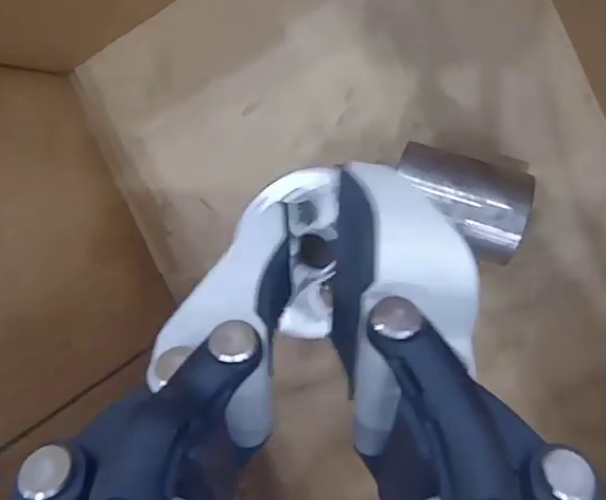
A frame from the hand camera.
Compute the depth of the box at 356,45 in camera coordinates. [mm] 215 mm.
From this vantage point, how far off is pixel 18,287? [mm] About 197 mm from the camera.
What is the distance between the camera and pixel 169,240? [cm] Looks like 26.6 cm.
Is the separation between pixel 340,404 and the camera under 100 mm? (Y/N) N
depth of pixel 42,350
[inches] Maybe 7.8 in.
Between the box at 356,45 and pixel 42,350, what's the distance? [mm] Around 172 mm, point to point.
